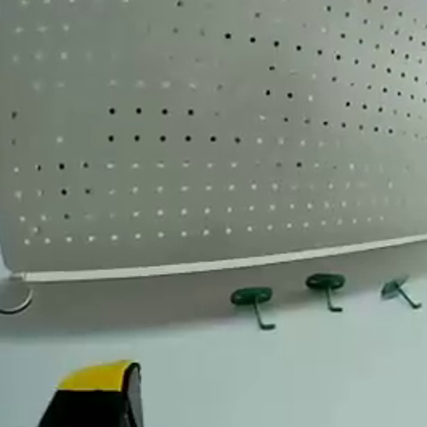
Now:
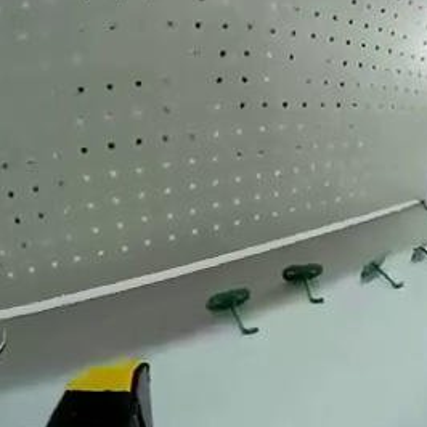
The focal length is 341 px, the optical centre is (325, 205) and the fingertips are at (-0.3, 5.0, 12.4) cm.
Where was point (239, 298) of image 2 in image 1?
[262, 296]
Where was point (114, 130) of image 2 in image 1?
[165, 125]
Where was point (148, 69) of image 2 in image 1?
[202, 74]
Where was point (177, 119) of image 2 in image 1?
[225, 123]
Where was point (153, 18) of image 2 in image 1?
[211, 28]
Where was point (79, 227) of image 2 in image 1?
[121, 208]
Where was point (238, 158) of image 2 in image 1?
[277, 167]
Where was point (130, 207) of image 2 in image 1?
[172, 198]
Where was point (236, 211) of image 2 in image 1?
[270, 216]
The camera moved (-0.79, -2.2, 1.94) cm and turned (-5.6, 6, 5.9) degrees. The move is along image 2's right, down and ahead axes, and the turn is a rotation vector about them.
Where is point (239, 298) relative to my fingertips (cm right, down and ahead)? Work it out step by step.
In image 1: (262, 296)
Lens distortion: small
With the camera's turn undone = (262, 296) rotated by (5.6, -6, -5.9) degrees = (234, 271)
Disparity in y = 271 - 298 = -27 px
Pixels from centre = 271 - 205 = 66 px
Depth = (focal length * move down - pixels from centre * move ahead) / disparity = (341 * (-2.2) - 66 * 1.94) / (-27) = (-750.2 - 128.04) / (-27) = -878.24 / (-27) = 32.5 cm
Right of the camera ≈ -8.6 cm
Down from the camera ≈ 9.3 cm
Offset = (right, down, depth) - fingertips = (-8.6, 9.3, 32.5) - (-0.3, 5.0, 12.4) = (-8.3, 4.3, 20.1) cm
Would closing now pinch that exact spot? no
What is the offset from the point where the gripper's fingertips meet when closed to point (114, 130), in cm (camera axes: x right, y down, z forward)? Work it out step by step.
In image 1: (165, 125)
Lens distortion: too large to triangulate
Depth ≈ 24.5 cm
Right of the camera ≈ -18.0 cm
Down from the camera ≈ -6.4 cm
Offset = (right, down, depth) - fingertips = (-18.0, -6.4, 24.5) - (-0.3, 5.0, 12.4) = (-17.7, -11.4, 12.1) cm
Would closing now pinch that exact spot? no
